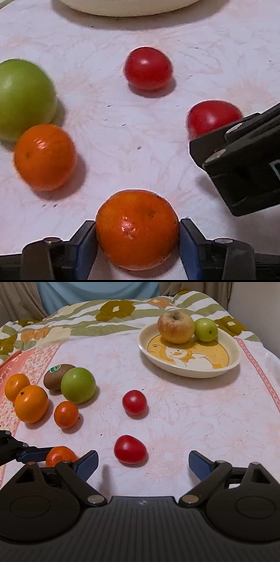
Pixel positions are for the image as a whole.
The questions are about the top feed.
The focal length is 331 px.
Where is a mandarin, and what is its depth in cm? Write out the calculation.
Location: (138, 230)
Edge pixels: (96, 232), (179, 228)
Size in pixels = √((179 − 96)² + (232 − 228)²) = 83 px
Real size ≈ 3.6 cm
Distance from the camera = focal length × real size / size in pixels = 331 × 3.6 / 83 = 14.4 cm
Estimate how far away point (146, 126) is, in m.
0.213
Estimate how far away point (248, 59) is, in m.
0.247
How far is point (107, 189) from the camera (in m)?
0.188
